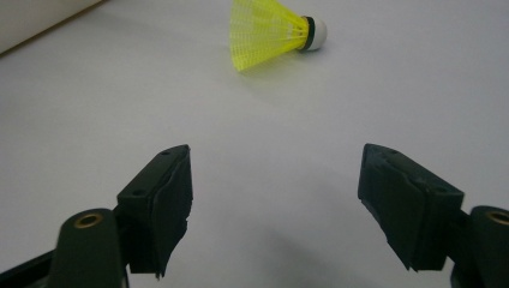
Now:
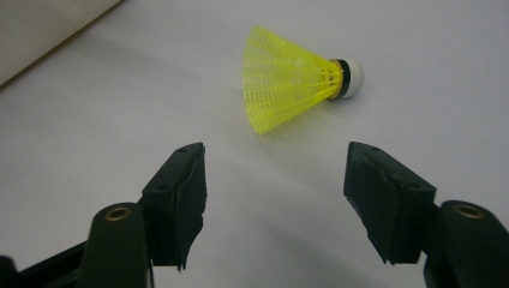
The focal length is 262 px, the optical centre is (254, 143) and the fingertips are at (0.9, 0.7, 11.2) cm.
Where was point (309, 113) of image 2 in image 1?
[283, 62]
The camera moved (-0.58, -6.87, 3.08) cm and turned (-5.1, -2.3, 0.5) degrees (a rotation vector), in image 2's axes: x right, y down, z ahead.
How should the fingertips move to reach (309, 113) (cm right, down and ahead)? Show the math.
Same point in image 1: (283, 62)
Lens distortion: small
Without the rotation = (283, 62) rotated by (5.1, 2.3, -0.5) degrees = (294, 35)
Disparity in y = 35 - 113 = -78 px
Pixels from centre = 35 - 143 = -108 px
Depth = (focal length · move down - pixels from centre · move ahead) / disparity = (262 · (-6.87) - (-108) · 3.08) / (-78) = (-1799.94 - (-332.64)) / (-78) = -1467.3 / (-78) = 18.8 cm
Right of the camera = (x - centre x) · depth / focal length = (309 - 254) · 18.8 / 262 = 3.9 cm
Down from the camera = (y - centre y) · depth / focal length = (113 - 143) · 18.8 / 262 = -2.2 cm
Offset = (right, down, depth) - fingertips = (3.9, -2.2, 18.8) - (0.9, 0.7, 11.2) = (3.0, -2.9, 7.6) cm
Between the fingers? no
